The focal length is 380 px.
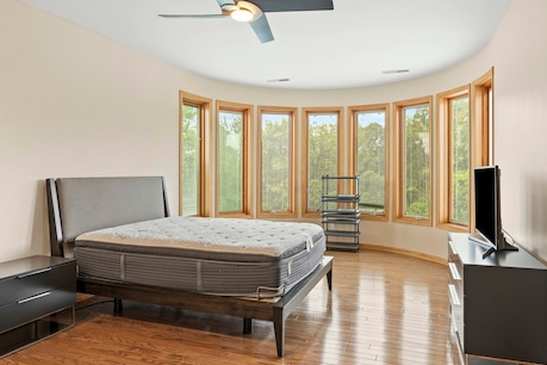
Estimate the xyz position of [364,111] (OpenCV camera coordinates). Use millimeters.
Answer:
(1549, -1205, 6520)

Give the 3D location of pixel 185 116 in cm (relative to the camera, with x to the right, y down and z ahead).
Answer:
(-128, -96, 569)

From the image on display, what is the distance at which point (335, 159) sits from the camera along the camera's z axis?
670 centimetres

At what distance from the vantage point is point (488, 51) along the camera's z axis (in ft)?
13.8

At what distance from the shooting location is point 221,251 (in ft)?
9.65

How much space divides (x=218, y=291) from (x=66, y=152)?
6.95ft

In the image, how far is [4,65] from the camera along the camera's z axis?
10.6ft

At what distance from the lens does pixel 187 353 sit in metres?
2.74

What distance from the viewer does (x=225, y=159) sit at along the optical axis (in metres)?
6.36

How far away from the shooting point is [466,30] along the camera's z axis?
383 centimetres

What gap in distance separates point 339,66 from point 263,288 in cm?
344

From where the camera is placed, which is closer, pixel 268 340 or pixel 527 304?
pixel 527 304

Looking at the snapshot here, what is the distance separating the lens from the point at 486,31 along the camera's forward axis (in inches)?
152

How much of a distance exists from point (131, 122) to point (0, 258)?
1992mm

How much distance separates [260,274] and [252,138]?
402cm

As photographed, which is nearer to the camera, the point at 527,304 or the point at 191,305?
the point at 527,304

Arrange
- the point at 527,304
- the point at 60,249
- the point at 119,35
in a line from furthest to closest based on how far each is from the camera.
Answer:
the point at 119,35 → the point at 60,249 → the point at 527,304

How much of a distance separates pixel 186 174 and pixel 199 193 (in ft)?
1.36

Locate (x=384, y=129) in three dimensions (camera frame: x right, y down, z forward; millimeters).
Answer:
(1839, -874, 6314)

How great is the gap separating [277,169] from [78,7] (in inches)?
158

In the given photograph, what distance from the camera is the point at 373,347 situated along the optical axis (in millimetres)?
2790

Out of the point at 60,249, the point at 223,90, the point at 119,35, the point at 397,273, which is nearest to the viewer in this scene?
the point at 60,249

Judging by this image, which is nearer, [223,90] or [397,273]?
[397,273]
